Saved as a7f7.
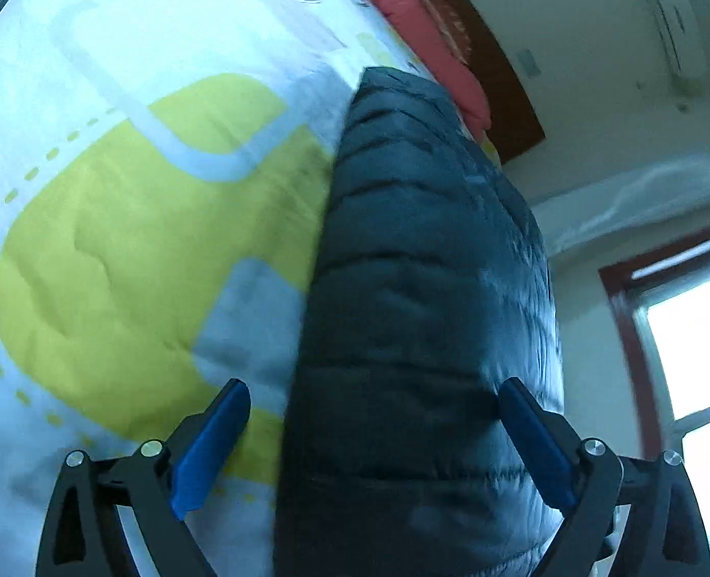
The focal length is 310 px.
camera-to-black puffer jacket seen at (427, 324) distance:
3.8 inches
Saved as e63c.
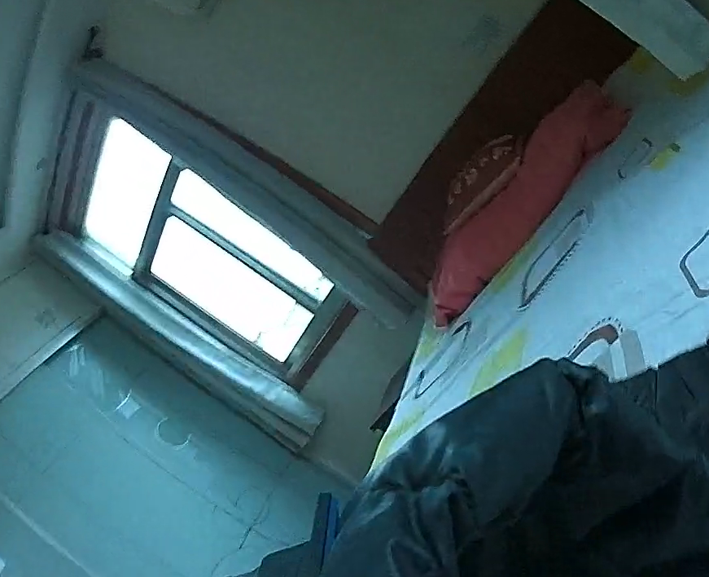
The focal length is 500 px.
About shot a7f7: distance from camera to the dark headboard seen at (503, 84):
50.7 inches
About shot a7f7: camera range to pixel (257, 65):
5.6 inches
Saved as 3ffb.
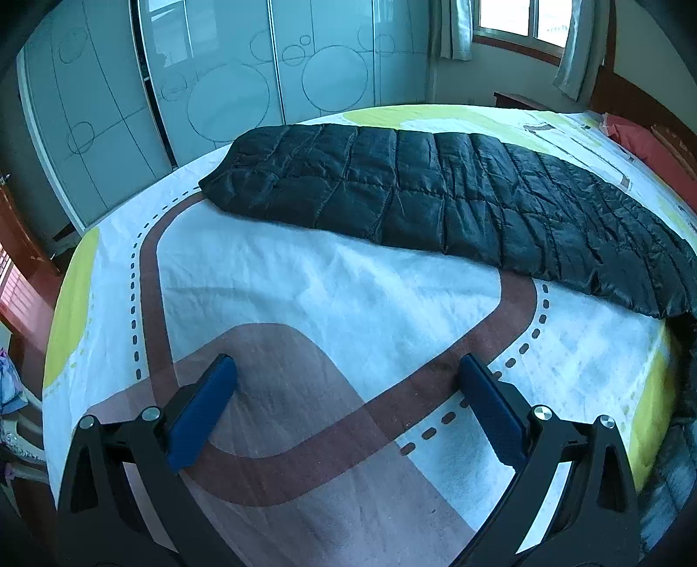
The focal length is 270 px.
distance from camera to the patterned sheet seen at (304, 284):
5.3 inches
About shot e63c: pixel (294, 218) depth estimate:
83.0 inches
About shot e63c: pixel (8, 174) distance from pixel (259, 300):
65.1 inches
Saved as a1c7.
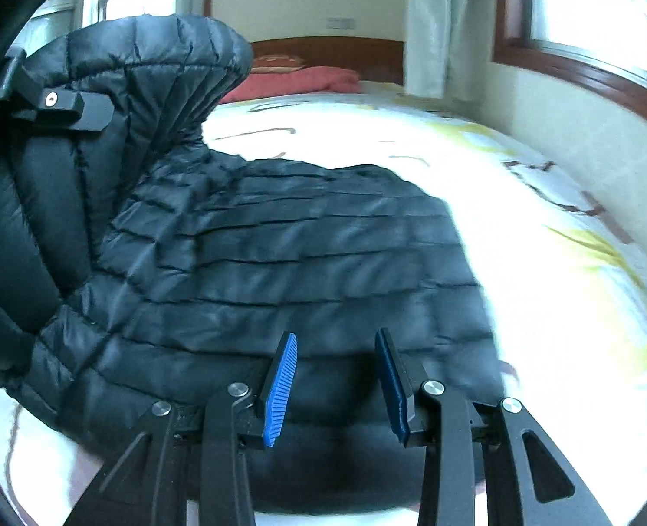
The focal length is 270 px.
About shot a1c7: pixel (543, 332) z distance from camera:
6.7 inches
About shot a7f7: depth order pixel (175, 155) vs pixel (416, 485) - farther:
pixel (175, 155)
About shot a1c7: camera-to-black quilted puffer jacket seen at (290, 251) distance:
6.9 inches
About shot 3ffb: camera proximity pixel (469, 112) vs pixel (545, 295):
pixel (545, 295)
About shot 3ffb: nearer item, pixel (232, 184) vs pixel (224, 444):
pixel (224, 444)
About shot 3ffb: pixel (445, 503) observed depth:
2.8 inches
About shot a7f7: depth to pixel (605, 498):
1.5 inches
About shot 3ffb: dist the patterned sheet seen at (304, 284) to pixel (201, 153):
65.7 inches
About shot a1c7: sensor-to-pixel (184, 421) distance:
2.4 inches
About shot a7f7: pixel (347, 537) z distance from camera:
2.6 inches
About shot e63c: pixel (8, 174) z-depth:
90.1 inches
